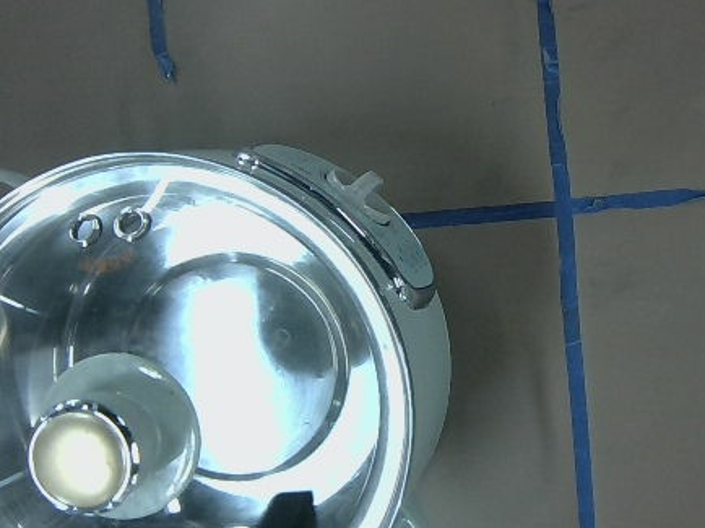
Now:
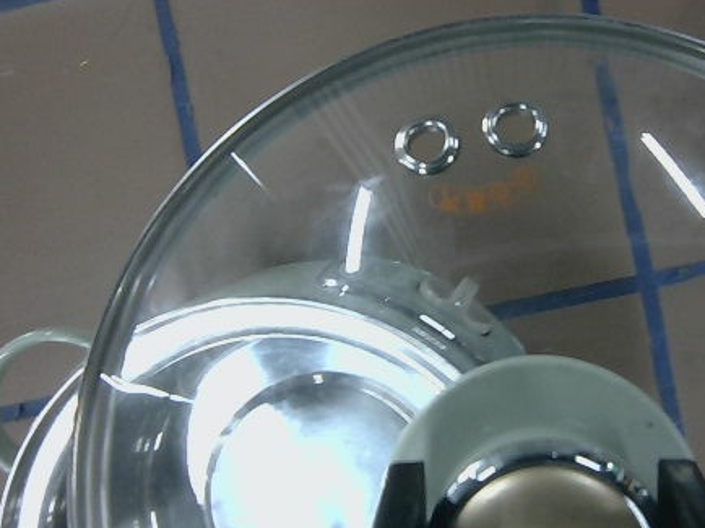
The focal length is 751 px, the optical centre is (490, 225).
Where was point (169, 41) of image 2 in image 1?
out of view
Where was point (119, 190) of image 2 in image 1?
[86, 66]
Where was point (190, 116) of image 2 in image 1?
[160, 3]
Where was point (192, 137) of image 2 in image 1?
[159, 23]
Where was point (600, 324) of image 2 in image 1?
[514, 243]
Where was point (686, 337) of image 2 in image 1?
[592, 264]
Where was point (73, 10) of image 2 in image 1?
out of view
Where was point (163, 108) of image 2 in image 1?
out of view
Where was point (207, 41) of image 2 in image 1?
out of view
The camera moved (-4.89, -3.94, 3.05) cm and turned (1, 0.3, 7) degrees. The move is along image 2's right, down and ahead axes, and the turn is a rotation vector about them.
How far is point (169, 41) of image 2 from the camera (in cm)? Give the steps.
In image 1: out of view, so can't triangulate
Depth ≈ 43.5 cm
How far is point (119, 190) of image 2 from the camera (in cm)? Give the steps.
In image 1: (86, 66)
Lens distortion: small
Without the rotation = (86, 66) rotated by (-1, -0.3, -7) degrees = (67, 130)
Disparity in y = 130 - 190 = -60 px
Pixels from centre = 130 - 225 = -95 px
Depth = (focal length · move down - pixels from centre · move ahead) / disparity = (751 · (-3.94) - (-95) · 3.05) / (-60) = (-2958.94 - (-289.75)) / (-60) = -2669.19 / (-60) = 44.5 cm
